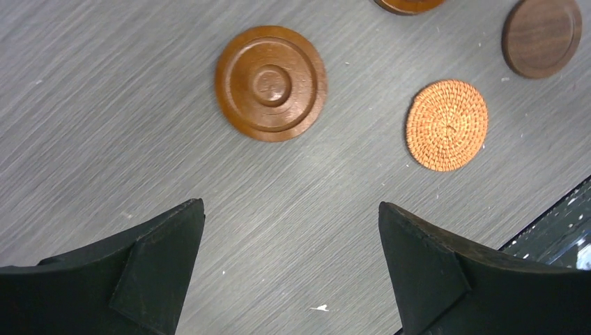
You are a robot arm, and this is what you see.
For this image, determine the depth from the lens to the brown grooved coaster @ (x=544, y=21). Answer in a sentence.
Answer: The brown grooved coaster @ (x=544, y=21) appears at a camera distance of 31.7 cm.
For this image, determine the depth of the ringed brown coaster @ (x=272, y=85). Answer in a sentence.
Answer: The ringed brown coaster @ (x=272, y=85) appears at a camera distance of 29.3 cm.
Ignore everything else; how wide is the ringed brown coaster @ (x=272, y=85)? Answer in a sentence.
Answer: The estimated width of the ringed brown coaster @ (x=272, y=85) is 10.7 cm.
